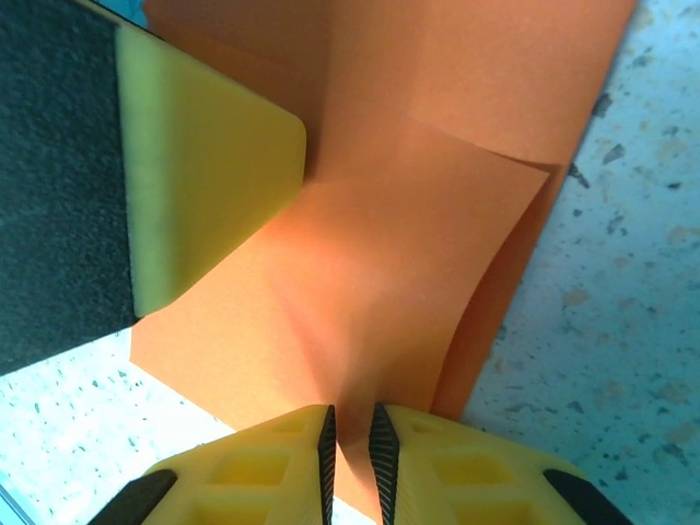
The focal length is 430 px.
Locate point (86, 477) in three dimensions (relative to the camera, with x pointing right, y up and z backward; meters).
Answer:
(-0.103, -0.082, -0.164)

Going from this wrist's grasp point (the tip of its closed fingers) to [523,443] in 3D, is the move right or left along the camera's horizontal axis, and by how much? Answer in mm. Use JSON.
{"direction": "right", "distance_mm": 31}

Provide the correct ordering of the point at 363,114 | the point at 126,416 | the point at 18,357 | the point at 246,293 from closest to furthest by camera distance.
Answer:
the point at 18,357, the point at 363,114, the point at 246,293, the point at 126,416

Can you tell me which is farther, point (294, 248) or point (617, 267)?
point (294, 248)

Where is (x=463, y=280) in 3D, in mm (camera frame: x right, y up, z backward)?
(20, -2, -75)

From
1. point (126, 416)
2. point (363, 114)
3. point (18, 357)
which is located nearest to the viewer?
point (18, 357)

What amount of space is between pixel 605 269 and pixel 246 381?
84 millimetres

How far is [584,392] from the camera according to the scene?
7.2cm

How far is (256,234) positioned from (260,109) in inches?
1.45

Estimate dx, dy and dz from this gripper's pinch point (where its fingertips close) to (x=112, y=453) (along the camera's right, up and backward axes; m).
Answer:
(-0.086, -0.032, -0.057)

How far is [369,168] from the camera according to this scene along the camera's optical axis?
3.14 inches

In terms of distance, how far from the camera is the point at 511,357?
76 millimetres

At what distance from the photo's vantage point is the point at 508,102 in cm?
6.7

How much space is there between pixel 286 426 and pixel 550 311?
0.051 meters

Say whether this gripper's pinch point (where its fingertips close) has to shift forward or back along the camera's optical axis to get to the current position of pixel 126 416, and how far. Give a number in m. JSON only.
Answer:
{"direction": "forward", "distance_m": 0.047}

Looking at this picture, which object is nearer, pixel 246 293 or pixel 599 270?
pixel 599 270

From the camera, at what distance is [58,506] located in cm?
18.3

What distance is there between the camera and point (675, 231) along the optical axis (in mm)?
61

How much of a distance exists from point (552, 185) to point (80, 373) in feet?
0.517

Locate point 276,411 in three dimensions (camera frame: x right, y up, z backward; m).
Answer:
(-0.019, -0.036, -0.107)

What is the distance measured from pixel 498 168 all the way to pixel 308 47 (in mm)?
42

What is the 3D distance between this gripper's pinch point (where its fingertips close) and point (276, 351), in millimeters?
26

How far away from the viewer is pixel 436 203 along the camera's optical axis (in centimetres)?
7.4

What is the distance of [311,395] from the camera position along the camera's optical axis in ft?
0.331

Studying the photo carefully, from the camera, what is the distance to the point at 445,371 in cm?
8.3

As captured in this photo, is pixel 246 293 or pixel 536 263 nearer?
pixel 536 263

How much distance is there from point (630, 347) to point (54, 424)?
0.196 meters
